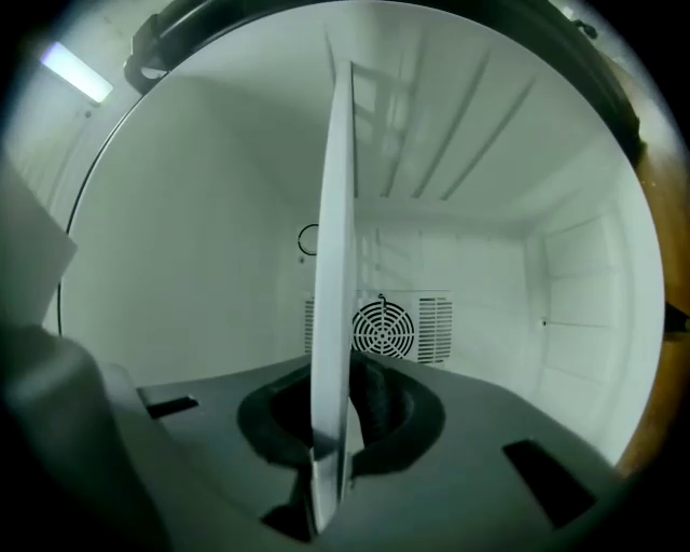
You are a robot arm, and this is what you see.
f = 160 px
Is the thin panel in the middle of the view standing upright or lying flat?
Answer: Standing upright
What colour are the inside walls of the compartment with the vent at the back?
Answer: White, with a greenish tint
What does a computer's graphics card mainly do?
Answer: Renders images for the display
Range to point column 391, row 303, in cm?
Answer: 19.8
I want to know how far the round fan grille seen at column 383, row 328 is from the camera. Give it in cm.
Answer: 19.4
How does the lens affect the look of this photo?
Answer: It gives a distorted fisheye view with dark, rounded corners.
